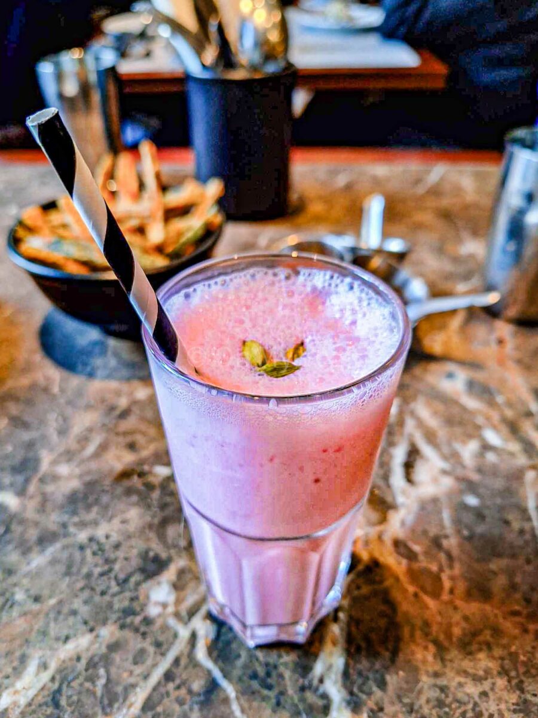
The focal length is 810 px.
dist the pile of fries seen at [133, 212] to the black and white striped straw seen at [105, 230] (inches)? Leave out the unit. 8.3
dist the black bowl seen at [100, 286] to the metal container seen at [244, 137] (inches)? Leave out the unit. 7.9
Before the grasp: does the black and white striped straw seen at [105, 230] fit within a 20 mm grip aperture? Yep.
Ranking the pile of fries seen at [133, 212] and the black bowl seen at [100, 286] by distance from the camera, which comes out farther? pile of fries
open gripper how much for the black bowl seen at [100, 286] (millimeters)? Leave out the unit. 104
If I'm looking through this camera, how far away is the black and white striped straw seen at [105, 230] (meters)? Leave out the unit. 0.283
